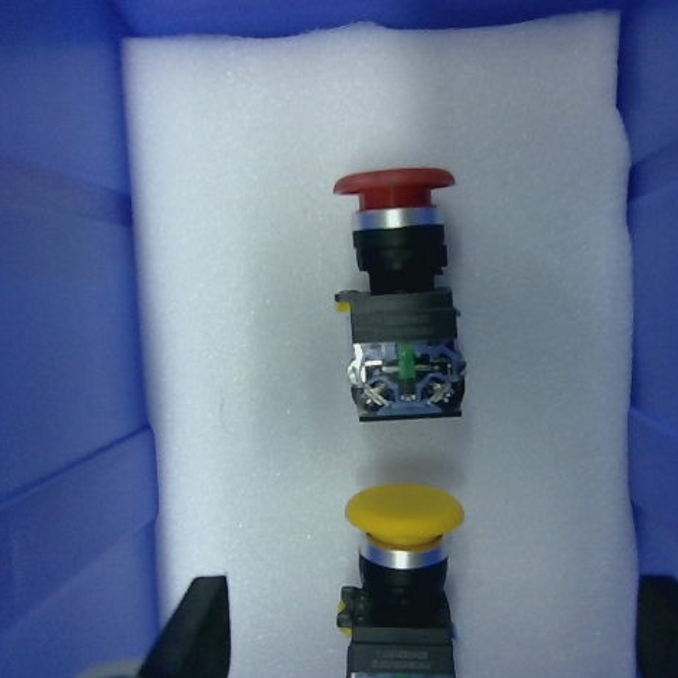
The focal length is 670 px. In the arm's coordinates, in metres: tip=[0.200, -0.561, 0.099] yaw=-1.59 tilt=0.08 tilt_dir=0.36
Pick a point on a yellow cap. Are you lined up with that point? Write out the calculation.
Yellow cap: at (404, 515)
Where the gripper would land: (433, 526)
Offset right in the image ≈ -0.009 m
Offset up in the image ≈ 0.003 m
Image right, in the arm's axes = (cos(yaw), sin(yaw)) = (cos(-1.59), sin(-1.59)) = (-0.019, -1.000)
Image up, in the arm's axes = (-sin(yaw), cos(yaw)) = (1.000, -0.019)
Move = offset right × image right + offset up × image up = -0.009 × (-0.019, -1.000) + 0.003 × (1.000, -0.019) = (0.003, 0.009) m
Goal = tip + move = (0.200, -0.561) + (0.003, 0.009) = (0.203, -0.552) m
Length of the move = √(0.003² + 0.009²) = 0.009 m
Lined up (within 0.02 m)? 0.009 < 0.02, so yes
